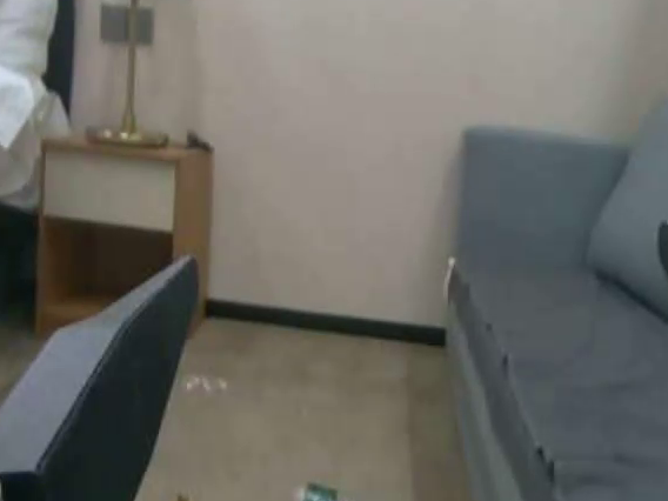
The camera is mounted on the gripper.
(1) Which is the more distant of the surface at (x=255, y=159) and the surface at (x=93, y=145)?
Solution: surface at (x=255, y=159)
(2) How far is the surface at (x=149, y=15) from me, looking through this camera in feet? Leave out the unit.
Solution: 6
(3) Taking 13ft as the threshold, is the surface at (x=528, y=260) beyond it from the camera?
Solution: No.
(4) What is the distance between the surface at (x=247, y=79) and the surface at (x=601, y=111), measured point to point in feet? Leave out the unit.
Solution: 4
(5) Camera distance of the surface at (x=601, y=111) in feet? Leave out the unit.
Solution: 6
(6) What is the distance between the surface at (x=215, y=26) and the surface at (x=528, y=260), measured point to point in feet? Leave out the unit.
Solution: 4
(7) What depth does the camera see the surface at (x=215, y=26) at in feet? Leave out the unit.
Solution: 6
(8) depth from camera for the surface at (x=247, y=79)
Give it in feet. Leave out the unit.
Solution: 6
